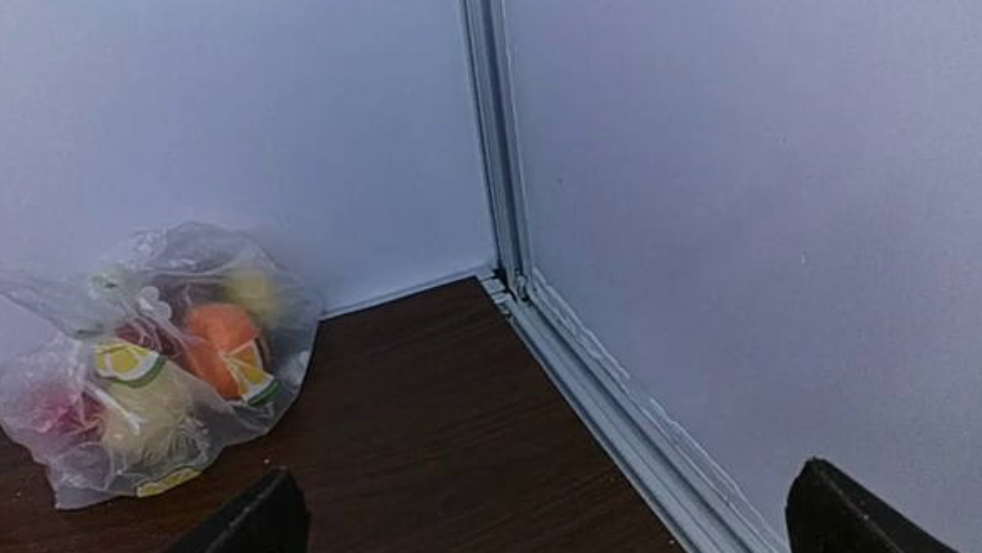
**What's the lateral misalignment of the plastic bag at 179,356 relative to the jaws?
(A) right by 10.2in (B) left by 10.2in**
(B) left by 10.2in

**The plastic bag at 179,356 — depth?
(A) 13.4in (B) 32.0in (C) 49.4in (D) 20.7in**
(A) 13.4in

